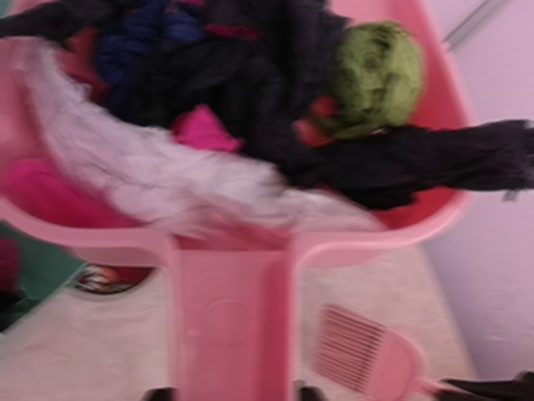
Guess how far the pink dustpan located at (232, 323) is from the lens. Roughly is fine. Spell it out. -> Nine centimetres
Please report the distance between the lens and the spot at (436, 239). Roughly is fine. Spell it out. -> Ninety centimetres
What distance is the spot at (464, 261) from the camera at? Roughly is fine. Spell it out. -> Eighty-five centimetres
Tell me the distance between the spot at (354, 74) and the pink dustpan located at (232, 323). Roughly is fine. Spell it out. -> Eight centimetres
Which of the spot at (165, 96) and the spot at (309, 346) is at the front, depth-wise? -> The spot at (165, 96)
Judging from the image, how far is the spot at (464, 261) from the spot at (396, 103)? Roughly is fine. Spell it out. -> Eighty-two centimetres
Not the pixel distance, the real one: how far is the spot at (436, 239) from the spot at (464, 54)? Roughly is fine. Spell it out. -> Thirty-eight centimetres
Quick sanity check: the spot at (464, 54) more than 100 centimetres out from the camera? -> Nope
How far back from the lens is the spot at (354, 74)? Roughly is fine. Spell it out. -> Thirteen centimetres
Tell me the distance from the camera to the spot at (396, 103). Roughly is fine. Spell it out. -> Thirteen centimetres
